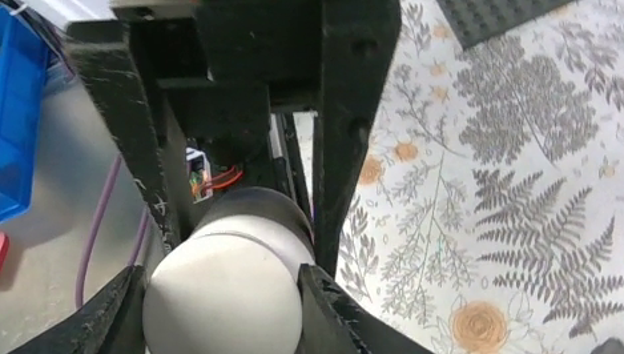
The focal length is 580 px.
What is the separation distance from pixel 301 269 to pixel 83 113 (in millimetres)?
706

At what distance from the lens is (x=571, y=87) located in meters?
0.533

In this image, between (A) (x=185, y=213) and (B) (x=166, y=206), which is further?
(A) (x=185, y=213)

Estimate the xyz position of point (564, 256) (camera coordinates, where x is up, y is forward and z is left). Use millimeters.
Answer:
(-61, 467, -190)

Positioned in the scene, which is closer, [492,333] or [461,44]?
[492,333]

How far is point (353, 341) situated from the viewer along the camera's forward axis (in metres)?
0.091

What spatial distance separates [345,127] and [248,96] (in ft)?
0.156

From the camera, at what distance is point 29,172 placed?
73.3 cm

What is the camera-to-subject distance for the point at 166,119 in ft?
0.710

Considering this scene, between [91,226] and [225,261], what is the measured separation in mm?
567

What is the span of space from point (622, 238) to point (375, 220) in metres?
0.187

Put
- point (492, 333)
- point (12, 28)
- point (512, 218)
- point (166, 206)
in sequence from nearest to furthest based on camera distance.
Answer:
point (166, 206), point (492, 333), point (512, 218), point (12, 28)

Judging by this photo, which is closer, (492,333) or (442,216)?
(492,333)

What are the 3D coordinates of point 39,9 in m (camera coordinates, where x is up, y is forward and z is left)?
(0.138, 0.450, 0.224)

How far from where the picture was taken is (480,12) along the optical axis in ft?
1.962

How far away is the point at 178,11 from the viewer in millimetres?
179

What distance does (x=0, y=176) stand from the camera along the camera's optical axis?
0.674m

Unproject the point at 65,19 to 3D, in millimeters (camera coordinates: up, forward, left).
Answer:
(130, 453, 202)

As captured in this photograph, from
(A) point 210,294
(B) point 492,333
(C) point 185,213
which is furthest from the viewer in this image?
(B) point 492,333

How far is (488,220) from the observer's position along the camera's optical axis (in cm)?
49.9

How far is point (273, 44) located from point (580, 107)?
404mm

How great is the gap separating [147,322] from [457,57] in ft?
1.711

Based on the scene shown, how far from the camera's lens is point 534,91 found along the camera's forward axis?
544 millimetres
